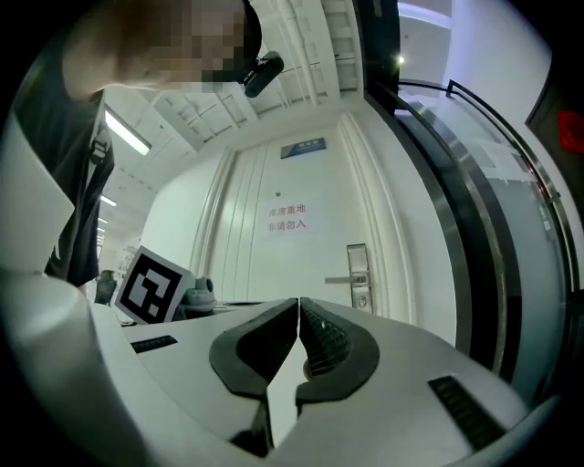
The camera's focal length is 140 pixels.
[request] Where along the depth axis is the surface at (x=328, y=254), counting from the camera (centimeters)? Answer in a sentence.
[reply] Its depth is about 46.1 cm.
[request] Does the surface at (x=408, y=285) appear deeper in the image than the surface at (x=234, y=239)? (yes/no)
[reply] No
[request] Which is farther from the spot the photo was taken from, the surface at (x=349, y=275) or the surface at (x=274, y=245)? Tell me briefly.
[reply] Farther: the surface at (x=274, y=245)
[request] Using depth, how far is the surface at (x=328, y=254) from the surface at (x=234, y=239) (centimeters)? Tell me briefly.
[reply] About 41.9 cm apart.
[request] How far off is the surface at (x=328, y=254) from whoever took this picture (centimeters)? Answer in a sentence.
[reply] That's 46.0 cm.
